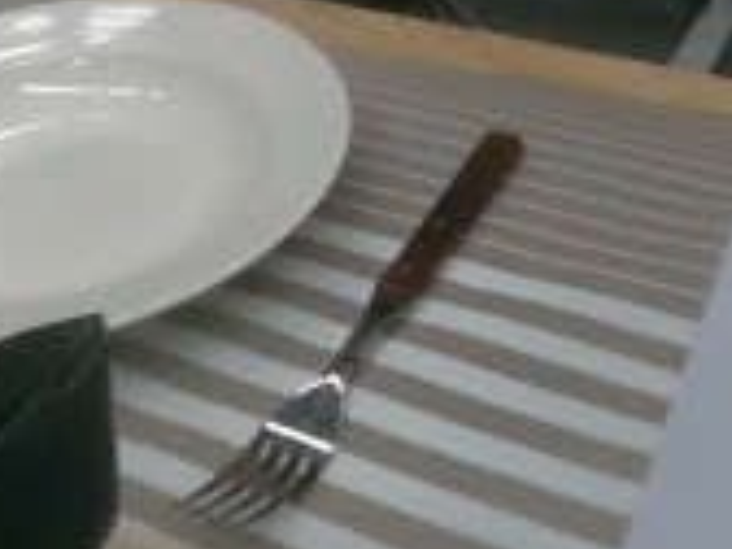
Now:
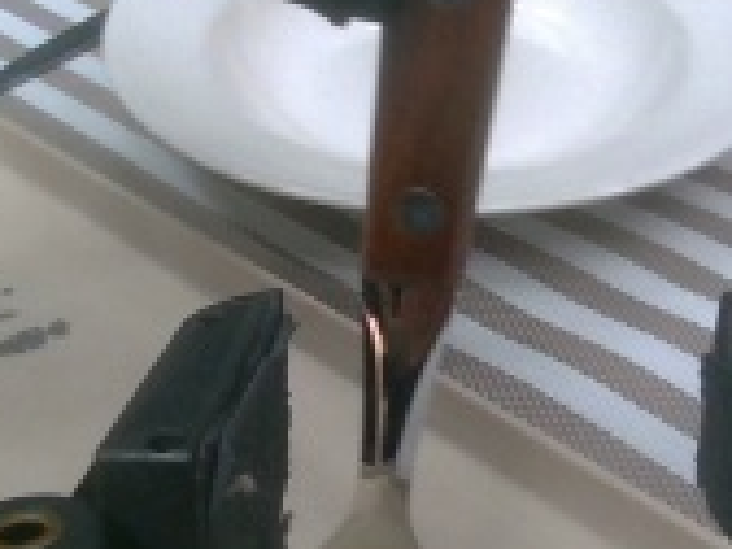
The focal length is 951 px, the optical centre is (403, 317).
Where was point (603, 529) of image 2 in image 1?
out of view
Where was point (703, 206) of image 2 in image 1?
[295, 280]
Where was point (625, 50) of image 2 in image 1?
[227, 146]
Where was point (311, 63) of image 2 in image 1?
out of view
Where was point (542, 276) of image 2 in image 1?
[151, 372]
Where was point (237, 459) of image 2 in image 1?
on the gripper
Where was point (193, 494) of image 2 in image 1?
on the gripper
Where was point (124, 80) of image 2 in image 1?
out of view
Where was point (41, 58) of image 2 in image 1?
out of view
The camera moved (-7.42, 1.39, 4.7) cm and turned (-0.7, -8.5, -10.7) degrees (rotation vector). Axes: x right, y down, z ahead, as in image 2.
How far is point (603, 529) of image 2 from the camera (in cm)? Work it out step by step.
Same point in image 1: out of view, so can't triangulate
Depth ≈ 19.9 cm
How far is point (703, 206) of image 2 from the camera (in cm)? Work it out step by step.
Same point in image 1: (295, 280)
Lens distortion: small
Without the rotation = (295, 280) rotated by (0.7, 8.5, 10.7) degrees = (446, 262)
Shift in x = 446 − 703 = -257 px
Pixels from centre = 446 − 403 = 43 px
Depth = (focal length × move right − pixels from centre × move ahead) ÷ shift = (951 × (-7.42) − 43 × 4.7) ÷ (-257) = (-7056.42 − 202.1) ÷ (-257) = -7258.52 ÷ (-257) = 28.2 cm
